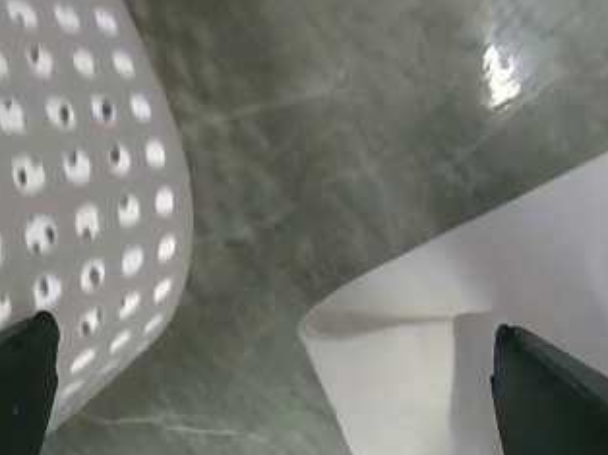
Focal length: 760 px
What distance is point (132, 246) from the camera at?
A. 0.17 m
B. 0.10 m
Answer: A
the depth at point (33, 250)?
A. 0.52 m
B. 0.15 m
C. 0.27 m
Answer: B
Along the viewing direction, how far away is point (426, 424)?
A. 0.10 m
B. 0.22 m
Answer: B
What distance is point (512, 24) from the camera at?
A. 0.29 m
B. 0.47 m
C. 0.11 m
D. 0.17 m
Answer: D
